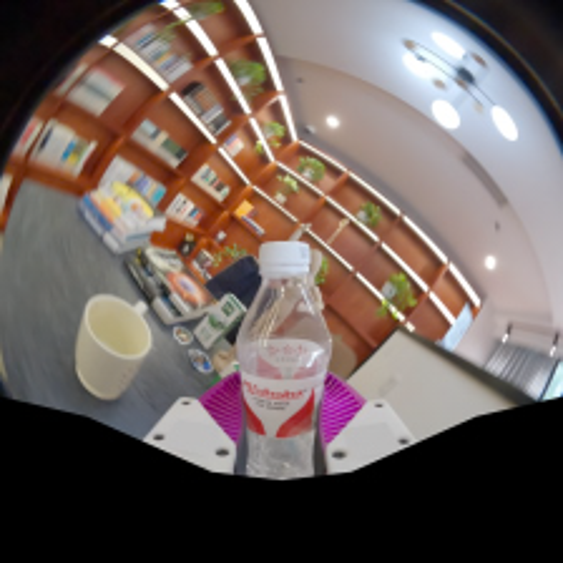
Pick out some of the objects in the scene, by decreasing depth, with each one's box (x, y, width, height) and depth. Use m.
wooden bookshelf: [3, 3, 477, 359], 2.560 m
green potted plant: [214, 244, 35, 22], 2.493 m
green potted plant: [274, 173, 25, 31], 2.385 m
green potted plant: [314, 256, 15, 31], 2.329 m
green potted plant: [297, 156, 30, 27], 2.281 m
green potted plant: [357, 201, 25, 28], 2.222 m
green potted plant: [377, 271, 40, 48], 2.119 m
green potted plant: [261, 121, 26, 27], 2.000 m
black office chair: [206, 256, 55, 88], 1.071 m
green and white box: [194, 294, 52, 55], 0.454 m

